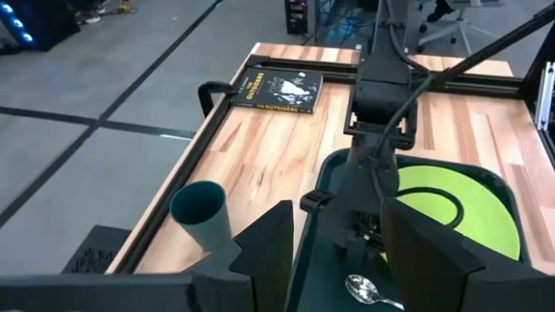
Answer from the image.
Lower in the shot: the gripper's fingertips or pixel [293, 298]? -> Pixel [293, 298]
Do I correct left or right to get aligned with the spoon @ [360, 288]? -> Right
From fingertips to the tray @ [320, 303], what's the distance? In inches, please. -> 15.6 in
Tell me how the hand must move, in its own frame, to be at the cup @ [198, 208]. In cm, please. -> 18.8 cm to the left, 19.5 cm down, 35.2 cm forward
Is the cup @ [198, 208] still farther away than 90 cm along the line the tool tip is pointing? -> No
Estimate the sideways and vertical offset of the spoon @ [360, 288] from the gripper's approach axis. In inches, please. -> 2.7 in to the right, 11.4 in down
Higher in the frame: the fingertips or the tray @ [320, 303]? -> The fingertips
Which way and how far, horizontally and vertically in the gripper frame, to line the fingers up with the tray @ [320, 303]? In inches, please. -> 0.3 in to the right, 11.9 in down
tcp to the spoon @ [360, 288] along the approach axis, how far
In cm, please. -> 27.7 cm
